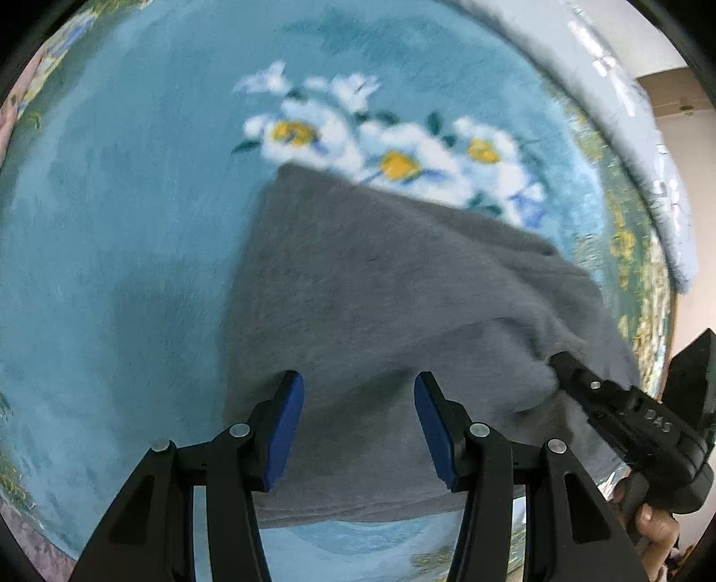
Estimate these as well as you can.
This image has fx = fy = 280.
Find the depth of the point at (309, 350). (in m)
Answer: 0.135
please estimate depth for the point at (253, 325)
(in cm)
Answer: 13.5
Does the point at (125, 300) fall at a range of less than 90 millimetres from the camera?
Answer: Nope
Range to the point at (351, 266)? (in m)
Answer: 0.140
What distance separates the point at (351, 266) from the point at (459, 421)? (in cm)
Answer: 9.1
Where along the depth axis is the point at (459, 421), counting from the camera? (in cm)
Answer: 8.1
